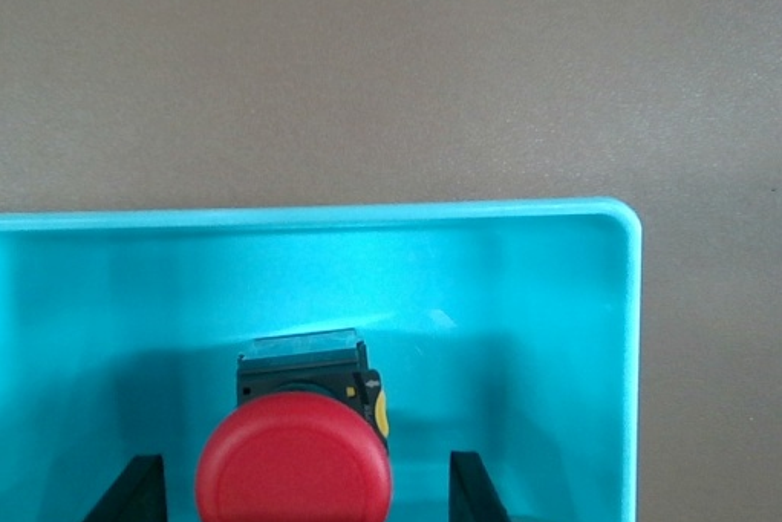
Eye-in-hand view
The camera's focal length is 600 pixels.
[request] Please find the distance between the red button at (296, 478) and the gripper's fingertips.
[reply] 5.4 centimetres
